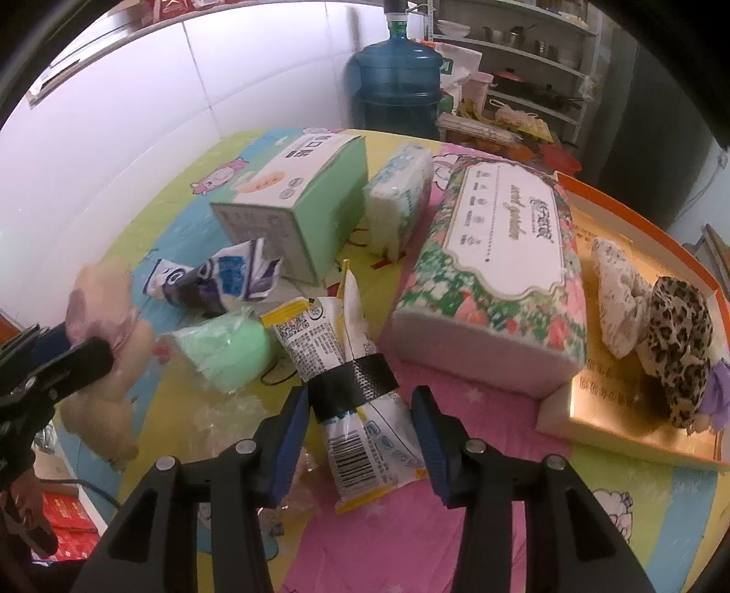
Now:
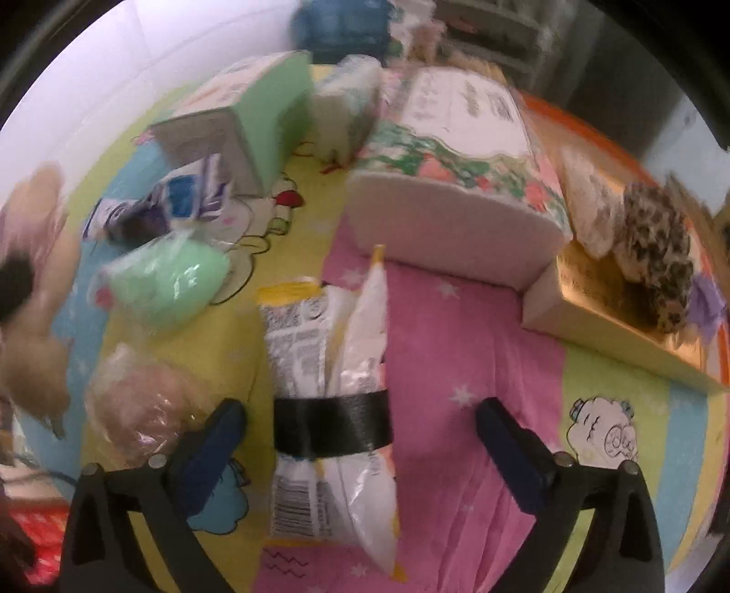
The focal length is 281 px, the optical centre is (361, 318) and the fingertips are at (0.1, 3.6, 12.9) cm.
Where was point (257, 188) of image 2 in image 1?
[312, 276]
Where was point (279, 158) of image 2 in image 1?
[334, 247]
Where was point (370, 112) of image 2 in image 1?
[420, 207]
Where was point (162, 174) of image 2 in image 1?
[215, 244]
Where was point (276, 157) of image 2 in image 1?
[331, 248]
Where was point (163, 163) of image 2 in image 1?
[218, 225]
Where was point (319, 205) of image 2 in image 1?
[368, 303]
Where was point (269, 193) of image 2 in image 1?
[323, 283]
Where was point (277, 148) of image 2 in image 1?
[331, 240]
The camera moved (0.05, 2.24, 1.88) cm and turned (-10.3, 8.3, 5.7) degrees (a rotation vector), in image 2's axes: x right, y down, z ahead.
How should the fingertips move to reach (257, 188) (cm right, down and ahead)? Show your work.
Match in image 1: (312, 276)
Lens distortion: too large to triangulate
Depth by eye ≈ 13.5 cm
Right of the camera ≈ -5.8 cm
Down from the camera ≈ -7.2 cm
From the fingertips = (right, down, depth) − fingertips = (-5.8, -7.2, 13.5) − (0.1, 3.6, 12.9) = (-5.9, -10.8, 0.6) cm
If I closed now, would that point be between the fingertips? no
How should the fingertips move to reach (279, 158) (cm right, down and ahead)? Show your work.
Match in image 1: (334, 247)
Lens distortion: too large to triangulate
Depth by eye ≈ 14.1 cm
Right of the camera ≈ -4.8 cm
Down from the camera ≈ -9.5 cm
From the fingertips = (right, down, depth) − fingertips = (-4.8, -9.5, 14.1) − (0.1, 3.6, 12.9) = (-4.9, -13.1, 1.2) cm
If I closed now, would that point be between the fingertips? no
